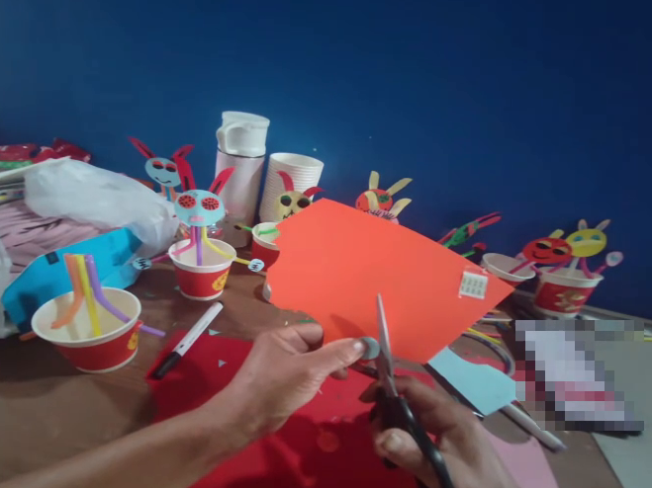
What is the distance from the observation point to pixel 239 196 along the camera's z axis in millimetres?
447

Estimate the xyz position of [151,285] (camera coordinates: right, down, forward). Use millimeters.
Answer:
(-224, 71, 374)

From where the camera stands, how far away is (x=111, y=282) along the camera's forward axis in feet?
1.073

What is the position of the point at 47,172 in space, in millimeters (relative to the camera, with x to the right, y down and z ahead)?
(-272, -93, 282)

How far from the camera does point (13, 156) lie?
1.601ft

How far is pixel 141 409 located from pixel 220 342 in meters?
0.106

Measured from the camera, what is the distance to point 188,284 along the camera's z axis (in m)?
0.378

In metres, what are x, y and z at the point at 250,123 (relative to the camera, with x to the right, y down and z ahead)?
(-0.095, -0.197, 0.384)

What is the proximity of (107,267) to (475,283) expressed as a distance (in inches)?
14.27

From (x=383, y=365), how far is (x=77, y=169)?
37.7 cm

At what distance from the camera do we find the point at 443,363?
36.6 centimetres

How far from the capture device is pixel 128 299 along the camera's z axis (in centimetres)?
25.9

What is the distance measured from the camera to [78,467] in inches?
5.86

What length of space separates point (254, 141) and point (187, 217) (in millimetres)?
163

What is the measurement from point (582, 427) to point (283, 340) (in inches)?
14.63

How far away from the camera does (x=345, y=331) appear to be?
0.226m

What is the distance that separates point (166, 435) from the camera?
159 mm
